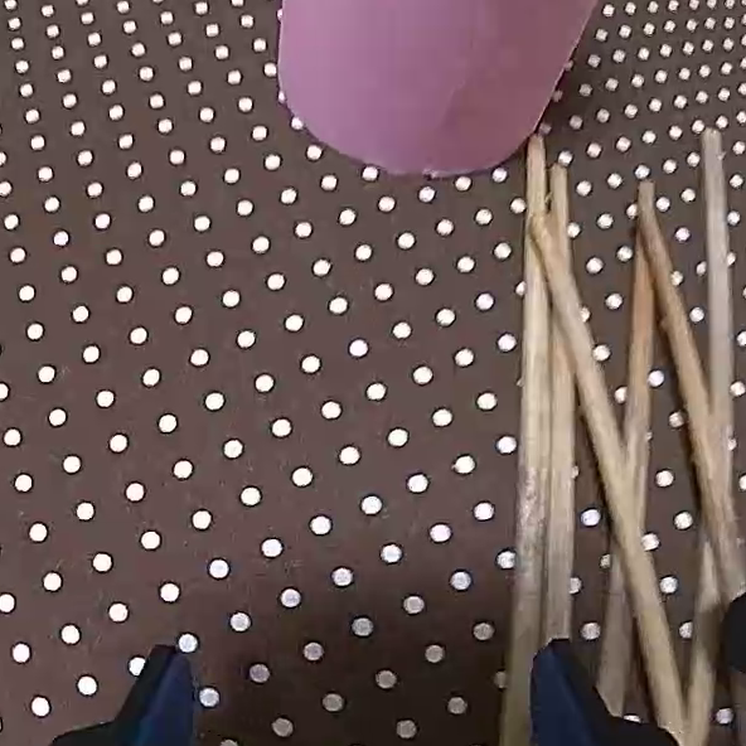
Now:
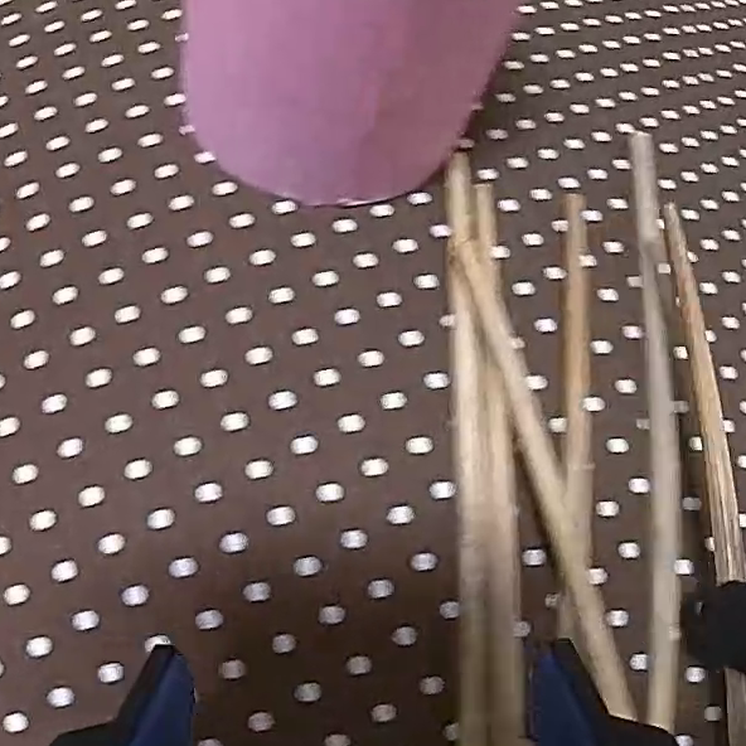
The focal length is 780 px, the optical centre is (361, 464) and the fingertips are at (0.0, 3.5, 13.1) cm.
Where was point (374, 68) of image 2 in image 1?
[461, 44]
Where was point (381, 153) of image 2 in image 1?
[465, 123]
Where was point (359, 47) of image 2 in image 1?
[447, 23]
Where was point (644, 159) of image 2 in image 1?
[715, 156]
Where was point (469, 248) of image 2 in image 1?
[543, 223]
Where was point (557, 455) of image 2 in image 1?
[619, 423]
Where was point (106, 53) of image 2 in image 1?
[205, 24]
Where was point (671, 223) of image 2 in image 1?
[739, 218]
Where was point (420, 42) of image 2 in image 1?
[504, 21]
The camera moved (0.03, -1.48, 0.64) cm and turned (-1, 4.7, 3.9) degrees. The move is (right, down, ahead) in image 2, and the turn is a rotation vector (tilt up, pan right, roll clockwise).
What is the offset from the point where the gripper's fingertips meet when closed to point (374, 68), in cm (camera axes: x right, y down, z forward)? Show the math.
In image 1: (461, 44)
Lens distortion: too large to triangulate
Depth by eye ~ 14.9 cm
Right of the camera ~ 0.3 cm
Down from the camera ~ -8.3 cm
Offset = (right, down, depth) - fingertips = (0.3, -8.3, 14.9) - (0.0, 3.5, 13.1) = (0.3, -11.8, 1.8) cm
Between the fingers? no
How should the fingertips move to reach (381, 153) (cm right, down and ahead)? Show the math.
In image 1: (465, 123)
Lens distortion: too large to triangulate
Depth by eye ~ 17.7 cm
Right of the camera ~ 0.5 cm
Down from the camera ~ -7.5 cm
Offset = (right, down, depth) - fingertips = (0.5, -7.5, 17.7) - (0.0, 3.5, 13.1) = (0.5, -11.0, 4.6) cm
Between the fingers? no
